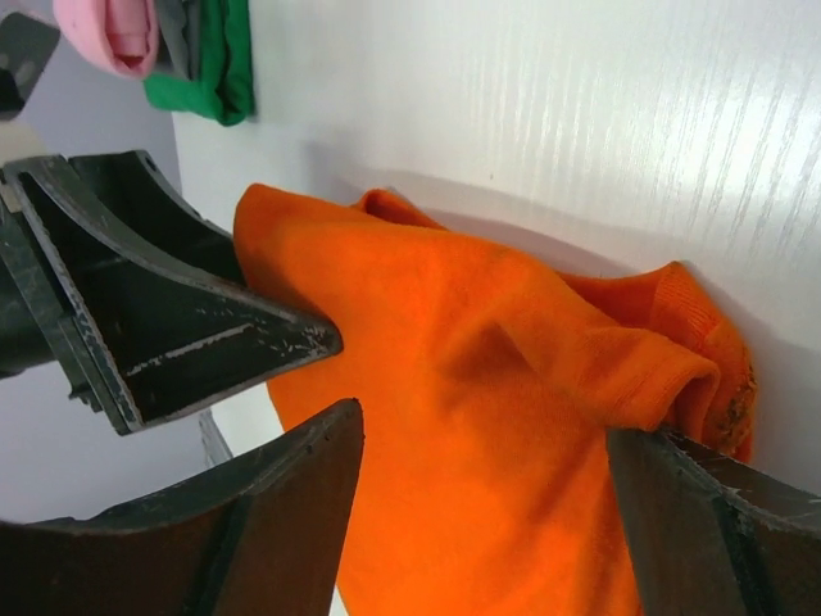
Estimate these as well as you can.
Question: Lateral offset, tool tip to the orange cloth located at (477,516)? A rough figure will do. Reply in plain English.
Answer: Laterally, the orange cloth lies away from the gripper tips by 2 mm left.

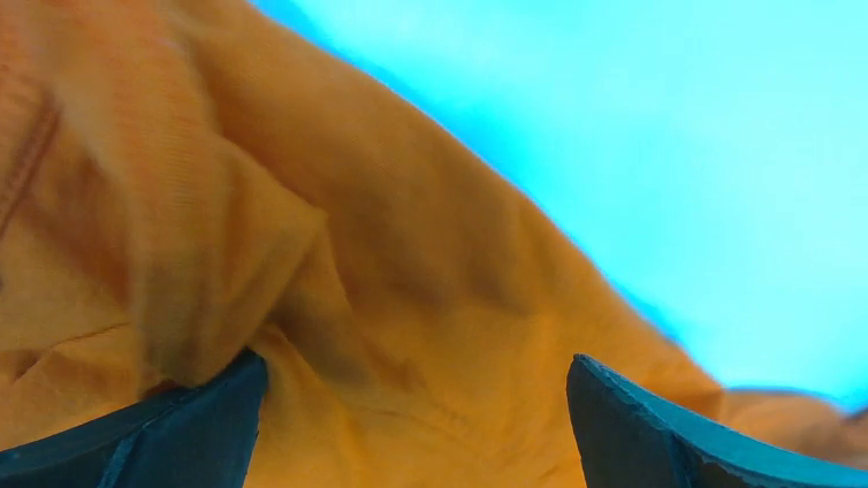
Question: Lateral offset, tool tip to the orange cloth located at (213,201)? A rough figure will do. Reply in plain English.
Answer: Laterally, the orange cloth located at (213,201) lies away from the gripper tips by 43 mm left.

